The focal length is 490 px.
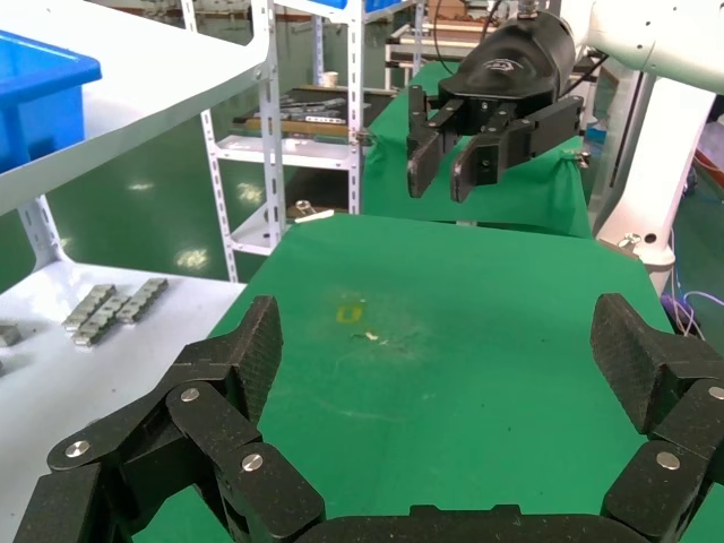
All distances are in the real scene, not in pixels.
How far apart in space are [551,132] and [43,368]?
684 millimetres

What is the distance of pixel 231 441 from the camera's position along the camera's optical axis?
9.4 centimetres

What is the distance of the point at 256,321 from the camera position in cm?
13.8

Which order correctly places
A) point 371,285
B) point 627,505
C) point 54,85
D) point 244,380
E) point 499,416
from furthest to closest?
point 371,285
point 499,416
point 54,85
point 244,380
point 627,505

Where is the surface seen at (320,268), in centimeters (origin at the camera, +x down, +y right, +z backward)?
(-0.4, -5.8, -72.5)

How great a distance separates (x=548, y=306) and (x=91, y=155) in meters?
0.545

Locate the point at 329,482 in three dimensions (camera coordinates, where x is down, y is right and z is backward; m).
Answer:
(0.190, -0.028, -0.442)

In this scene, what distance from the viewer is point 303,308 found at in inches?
25.51

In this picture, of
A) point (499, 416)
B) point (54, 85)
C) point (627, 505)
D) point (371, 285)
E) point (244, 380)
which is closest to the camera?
point (627, 505)

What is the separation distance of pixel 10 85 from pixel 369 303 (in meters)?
0.435

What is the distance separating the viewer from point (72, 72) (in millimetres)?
351

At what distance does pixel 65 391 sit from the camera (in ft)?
2.105

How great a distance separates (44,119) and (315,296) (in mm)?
379

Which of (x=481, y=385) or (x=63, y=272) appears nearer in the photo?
(x=481, y=385)

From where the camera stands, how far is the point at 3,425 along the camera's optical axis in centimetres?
59.6

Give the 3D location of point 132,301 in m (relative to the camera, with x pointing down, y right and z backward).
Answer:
(0.047, -0.354, -0.792)

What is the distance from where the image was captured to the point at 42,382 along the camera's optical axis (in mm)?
652

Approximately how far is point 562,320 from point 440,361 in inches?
7.27

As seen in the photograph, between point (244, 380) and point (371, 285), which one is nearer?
point (244, 380)

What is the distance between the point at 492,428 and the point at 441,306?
0.659 feet

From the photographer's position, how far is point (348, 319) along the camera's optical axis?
628 mm

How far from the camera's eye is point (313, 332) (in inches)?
23.98

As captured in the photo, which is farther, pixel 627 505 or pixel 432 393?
pixel 432 393
